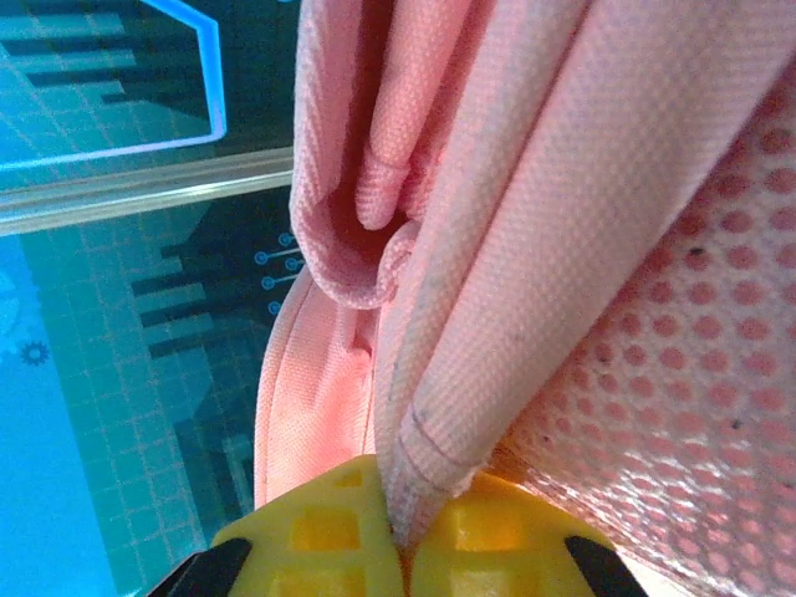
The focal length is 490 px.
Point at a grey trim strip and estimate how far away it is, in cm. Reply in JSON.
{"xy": [115, 195], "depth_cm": 61.0}
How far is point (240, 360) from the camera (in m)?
0.668
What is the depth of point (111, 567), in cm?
60.1
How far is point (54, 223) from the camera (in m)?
0.605
